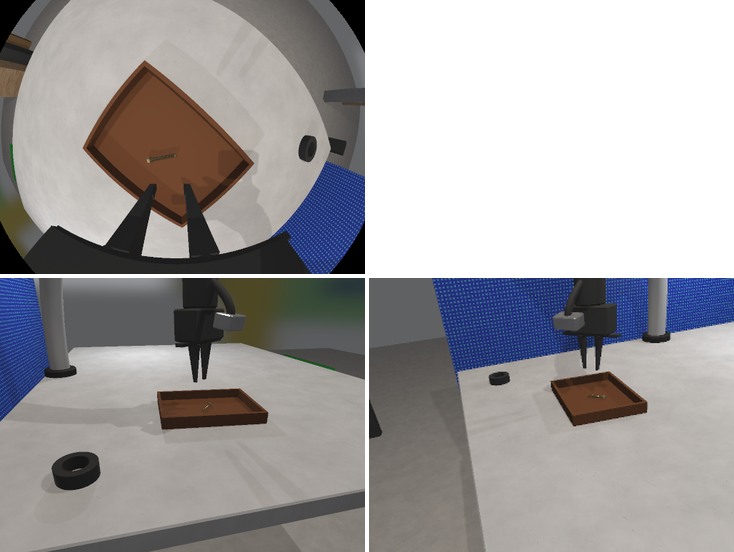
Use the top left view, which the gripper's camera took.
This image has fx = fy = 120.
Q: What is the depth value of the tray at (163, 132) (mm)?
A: ~157 mm
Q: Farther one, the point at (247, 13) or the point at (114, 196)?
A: the point at (247, 13)
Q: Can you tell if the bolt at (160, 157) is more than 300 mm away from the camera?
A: nope
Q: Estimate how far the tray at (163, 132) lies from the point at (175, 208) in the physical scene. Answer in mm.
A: ~119 mm
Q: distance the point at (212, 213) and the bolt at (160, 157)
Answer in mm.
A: ~133 mm
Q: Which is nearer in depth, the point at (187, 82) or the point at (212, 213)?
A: the point at (187, 82)
